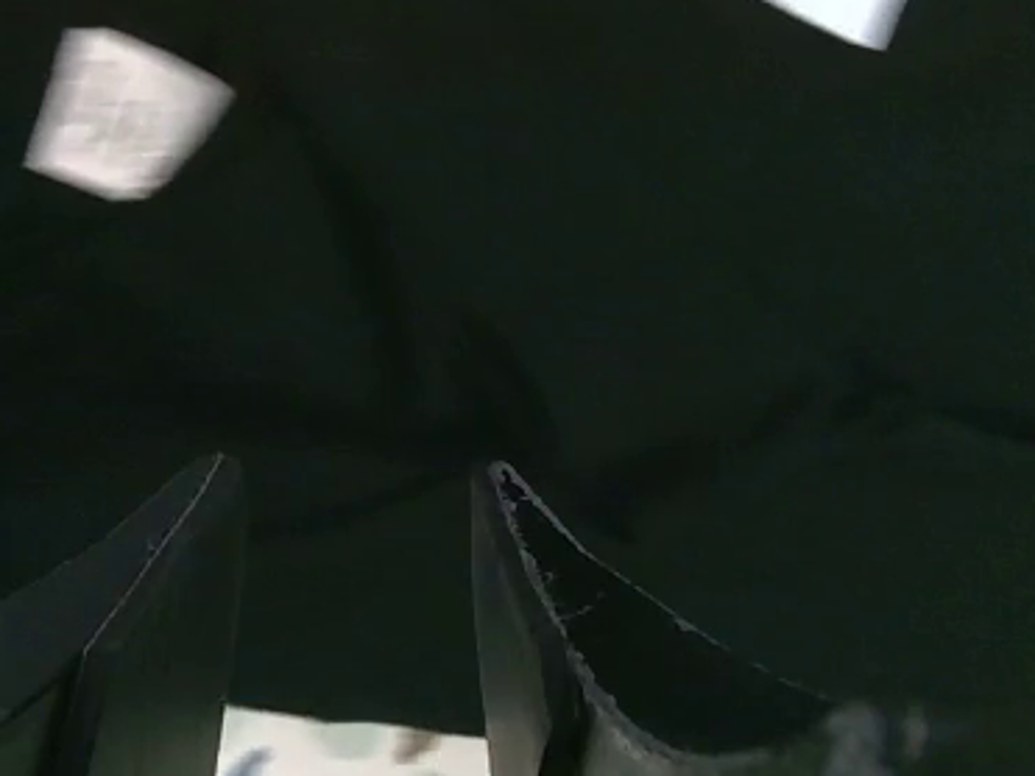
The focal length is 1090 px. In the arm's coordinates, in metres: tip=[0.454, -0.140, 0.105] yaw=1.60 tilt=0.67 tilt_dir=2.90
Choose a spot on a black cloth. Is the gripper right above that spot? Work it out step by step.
Black cloth: pixel (888, 350)
Going straight down, the gripper lands at: (286, 338)
Error right in the image: about 0.148 m
Error up in the image: about -0.010 m
Image right, in the arm's axes = (cos(yaw), sin(yaw)) = (cos(1.60), sin(1.60)) = (-0.029, 1.000)
Image up, in the arm's axes = (-sin(yaw), cos(yaw)) = (-1.000, -0.029)
Move = error right * image right + error up * image up = 0.148 * (-0.029, 1.000) + (-0.010) * (-1.000, -0.029) = (0.006, 0.148) m
New position = tip + move = (0.454, -0.140) + (0.006, 0.148) = (0.460, 0.008) m
Length of the move = sqrt(0.006^2 + 0.148^2) = 0.148 m
Lined up (within 0.02 m)? 0.148 >= 0.02, so no
